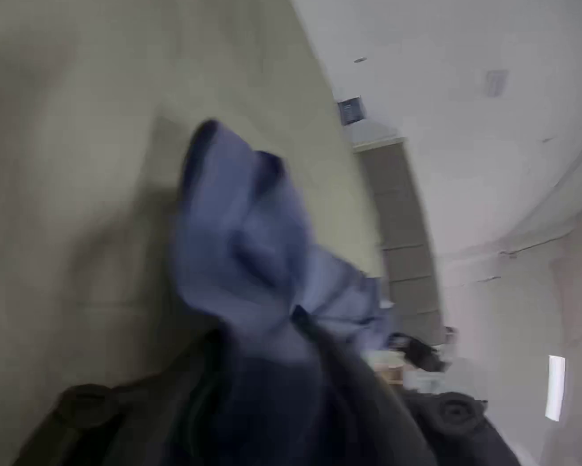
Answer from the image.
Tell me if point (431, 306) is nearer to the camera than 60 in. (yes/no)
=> Yes
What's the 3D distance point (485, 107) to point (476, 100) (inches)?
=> 4.6
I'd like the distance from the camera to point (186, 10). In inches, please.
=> 4.6
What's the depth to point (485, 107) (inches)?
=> 43.8
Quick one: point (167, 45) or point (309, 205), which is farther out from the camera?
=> point (309, 205)
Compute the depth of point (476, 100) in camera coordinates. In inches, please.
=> 42.4
